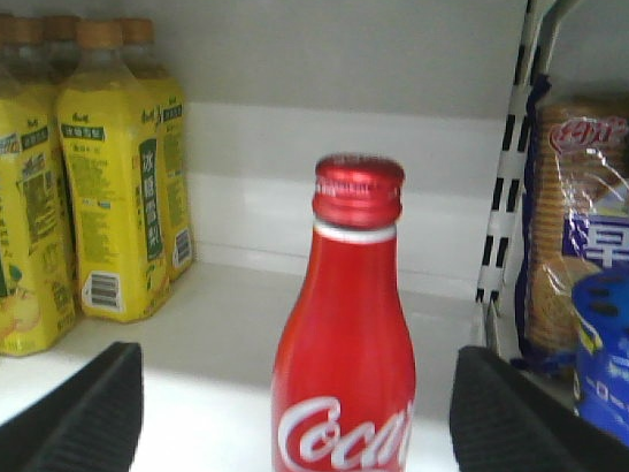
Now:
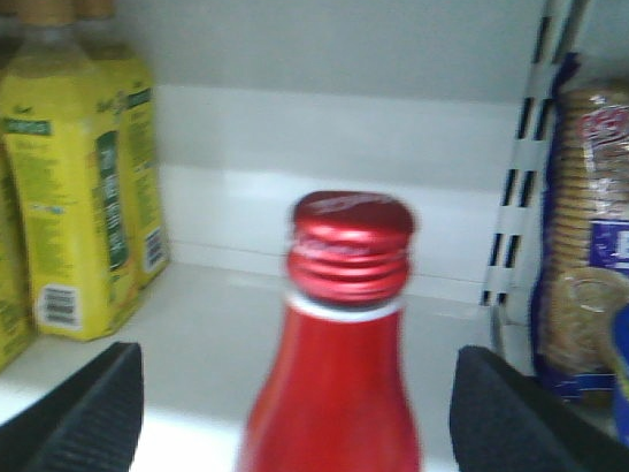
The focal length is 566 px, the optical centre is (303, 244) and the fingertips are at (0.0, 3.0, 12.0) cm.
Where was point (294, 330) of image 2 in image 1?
[319, 251]
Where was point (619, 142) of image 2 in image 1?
[585, 149]
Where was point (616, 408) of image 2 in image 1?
[579, 360]
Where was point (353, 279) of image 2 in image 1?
[362, 209]
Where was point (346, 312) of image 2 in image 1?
[357, 235]
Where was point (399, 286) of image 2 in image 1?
[395, 219]
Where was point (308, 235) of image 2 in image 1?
[329, 179]
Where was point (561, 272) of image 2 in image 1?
[540, 263]
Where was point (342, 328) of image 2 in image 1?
[353, 248]
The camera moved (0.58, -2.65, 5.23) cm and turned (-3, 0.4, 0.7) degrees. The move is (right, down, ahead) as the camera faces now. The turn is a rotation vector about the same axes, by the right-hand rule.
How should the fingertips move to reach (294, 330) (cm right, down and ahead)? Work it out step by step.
Same point in image 1: (319, 251)
Lens distortion: small
Without the rotation = (319, 251) rotated by (3, -0.4, -0.7) degrees = (315, 221)
Disparity in y = 221 - 330 = -109 px
Pixels from centre = 221 - 244 = -23 px
Depth = (focal length × move down - pixels from centre × move ahead) / disparity = (566 × (-2.65) - (-23) × 5.23) / (-109) = (-1499.9 - (-120.29)) / (-109) = -1379.61 / (-109) = 12.7 cm
Right of the camera = (x - centre x) × depth / focal length = (294 - 303) × 12.7 / 566 = -0.2 cm
Down from the camera = (y - centre y) × depth / focal length = (330 - 244) × 12.7 / 566 = 1.9 cm
From the fingertips = (right, down, depth) - fingertips = (-0.2, 1.9, 12.7) - (0.0, 3.0, 12.0) = (-0.2, -1.1, 0.7) cm
Would the fingertips close on that exact spot? maybe
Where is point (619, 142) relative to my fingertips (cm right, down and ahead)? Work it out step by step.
Same point in image 1: (585, 149)
Lens distortion: small
Without the rotation = (585, 149) rotated by (3, -0.4, -0.7) degrees = (582, 115)
Disparity in x = 582 - 619 = -37 px
Pixels from centre = 582 - 303 = 279 px
Depth = (focal length × move right - pixels from centre × move ahead) / disparity = (566 × 0.58 - 279 × 5.23) / (-37) = (328.28 - 1459.17) / (-37) = -1130.89 / (-37) = 30.6 cm
Right of the camera ≈ 16.9 cm
Down from the camera ≈ -5.5 cm
From the fingertips = (right, down, depth) - fingertips = (16.9, -5.5, 30.6) - (0.0, 3.0, 12.0) = (16.9, -8.5, 18.6) cm
Would the fingertips close on that exact spot? no
